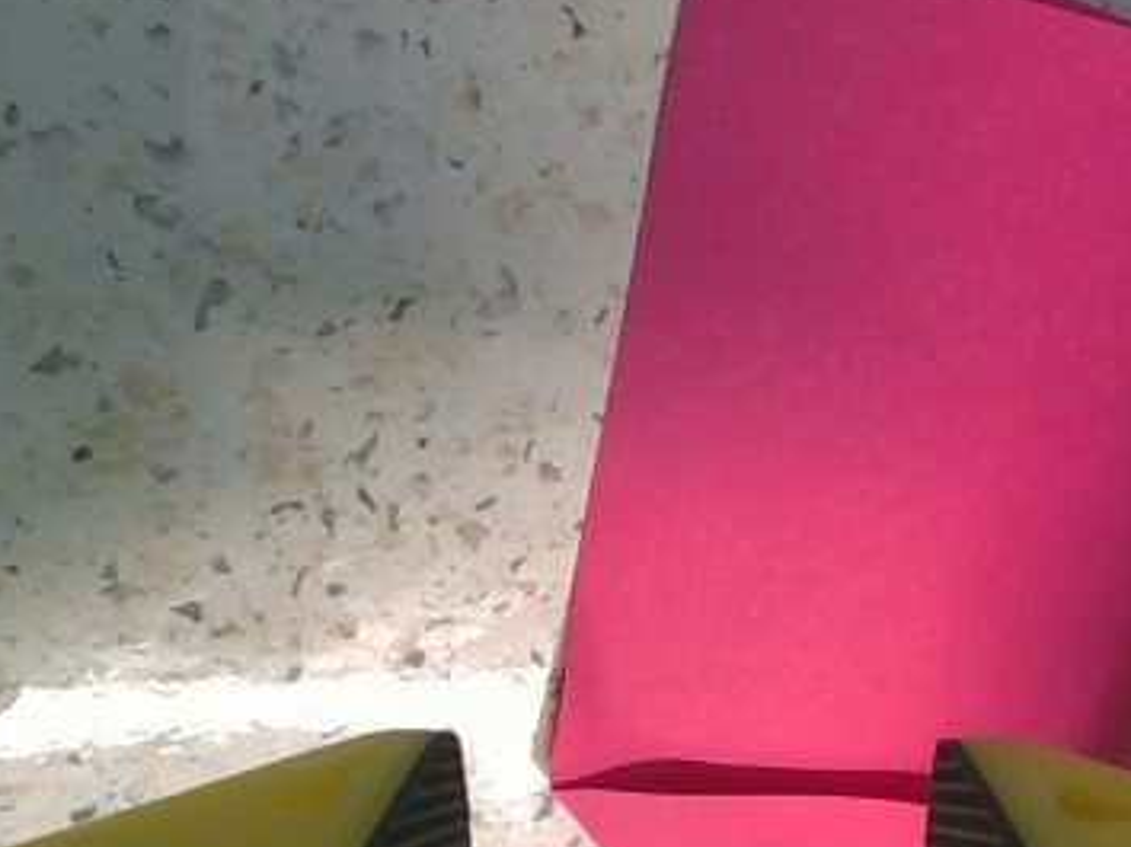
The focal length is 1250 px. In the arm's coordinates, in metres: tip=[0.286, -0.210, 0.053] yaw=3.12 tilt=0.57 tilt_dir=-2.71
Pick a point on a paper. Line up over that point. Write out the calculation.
Paper: pixel (960, 238)
Where the gripper would land: (493, 577)
Gap right in the image ≈ 0.056 m
Gap up in the image ≈ 0.032 m
Image right, in the arm's axes = (cos(yaw), sin(yaw)) = (cos(3.12), sin(3.12)) = (-1.000, 0.022)
Image up, in the arm's axes = (-sin(yaw), cos(yaw)) = (-0.022, -1.000)
Move = gap right * image right + gap up * image up = 0.056 * (-1.000, 0.022) + 0.032 * (-0.022, -1.000) = (-0.057, -0.031) m
Target = tip + move = (0.286, -0.210) + (-0.057, -0.031) = (0.229, -0.241) m
Distance to move = sqrt((-0.057)^2 + (-0.031)^2) = 0.065 m
Already lined up (within 0.02 m)? 0.065 >= 0.02, so no
